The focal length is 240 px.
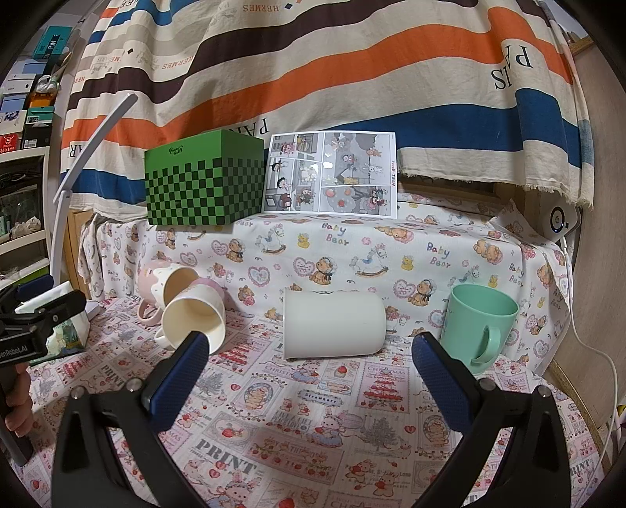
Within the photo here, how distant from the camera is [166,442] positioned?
132 millimetres

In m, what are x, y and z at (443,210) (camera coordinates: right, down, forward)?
(0.217, -0.088, 0.344)

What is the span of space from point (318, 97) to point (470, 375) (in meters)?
0.44

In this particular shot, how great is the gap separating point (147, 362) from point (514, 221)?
0.59m

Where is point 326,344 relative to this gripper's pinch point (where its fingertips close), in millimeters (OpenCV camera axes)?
(15, 47, 109)

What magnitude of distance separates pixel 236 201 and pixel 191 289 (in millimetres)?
140

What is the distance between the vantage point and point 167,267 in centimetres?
31.7

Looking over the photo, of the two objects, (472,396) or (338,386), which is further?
(338,386)

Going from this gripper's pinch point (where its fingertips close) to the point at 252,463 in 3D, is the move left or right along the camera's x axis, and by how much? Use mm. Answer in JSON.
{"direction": "left", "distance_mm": 46}

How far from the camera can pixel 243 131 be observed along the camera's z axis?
1.310 ft

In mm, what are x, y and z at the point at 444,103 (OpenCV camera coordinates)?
(185, -223, 240)

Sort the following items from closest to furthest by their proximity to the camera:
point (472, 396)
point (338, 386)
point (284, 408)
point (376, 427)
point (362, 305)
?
point (472, 396), point (376, 427), point (284, 408), point (338, 386), point (362, 305)

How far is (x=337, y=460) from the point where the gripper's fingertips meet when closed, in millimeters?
118

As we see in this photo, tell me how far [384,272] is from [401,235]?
1.96 inches

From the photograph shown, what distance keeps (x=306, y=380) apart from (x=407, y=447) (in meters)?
0.13

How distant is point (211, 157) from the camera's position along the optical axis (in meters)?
0.28

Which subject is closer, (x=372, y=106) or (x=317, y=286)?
(x=317, y=286)

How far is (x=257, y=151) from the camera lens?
367 mm

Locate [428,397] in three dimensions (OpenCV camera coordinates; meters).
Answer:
(0.120, 0.137, 0.197)

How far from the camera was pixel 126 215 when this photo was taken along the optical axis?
39.6cm

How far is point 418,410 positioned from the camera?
0.600 ft

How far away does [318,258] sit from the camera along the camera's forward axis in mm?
304

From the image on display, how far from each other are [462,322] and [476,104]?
11.24 inches

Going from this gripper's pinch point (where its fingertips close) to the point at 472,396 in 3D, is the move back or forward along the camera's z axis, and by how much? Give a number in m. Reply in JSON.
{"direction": "back", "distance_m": 0.075}

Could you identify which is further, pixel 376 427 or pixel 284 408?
pixel 284 408

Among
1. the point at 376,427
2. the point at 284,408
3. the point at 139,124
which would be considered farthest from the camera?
the point at 139,124

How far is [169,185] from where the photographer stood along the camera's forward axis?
0.31m
